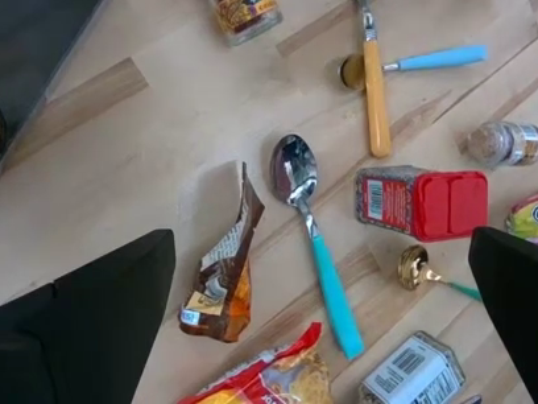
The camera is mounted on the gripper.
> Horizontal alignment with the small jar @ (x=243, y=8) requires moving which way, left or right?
Left!
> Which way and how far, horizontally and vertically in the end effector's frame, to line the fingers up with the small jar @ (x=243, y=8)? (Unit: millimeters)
38 mm left, 59 mm up.
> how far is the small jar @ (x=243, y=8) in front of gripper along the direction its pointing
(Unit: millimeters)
195 mm forward.
